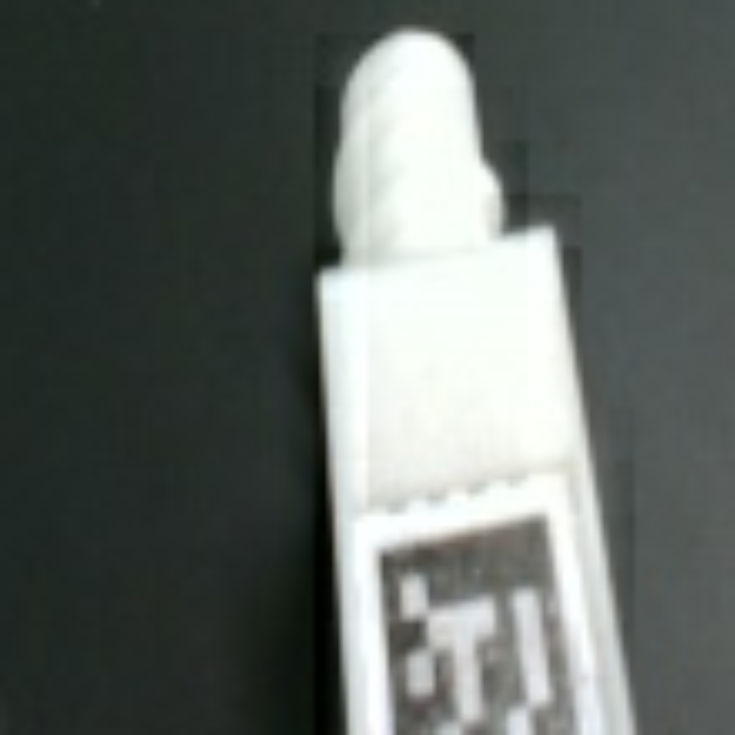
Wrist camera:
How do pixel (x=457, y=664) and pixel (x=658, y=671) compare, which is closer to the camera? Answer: Pixel (x=457, y=664)
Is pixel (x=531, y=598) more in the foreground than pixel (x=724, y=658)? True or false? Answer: True
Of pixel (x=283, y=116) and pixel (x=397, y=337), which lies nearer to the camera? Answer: Pixel (x=397, y=337)
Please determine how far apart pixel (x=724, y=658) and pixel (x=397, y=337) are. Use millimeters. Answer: Approx. 55 mm
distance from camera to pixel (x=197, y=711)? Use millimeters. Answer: Approx. 148 mm
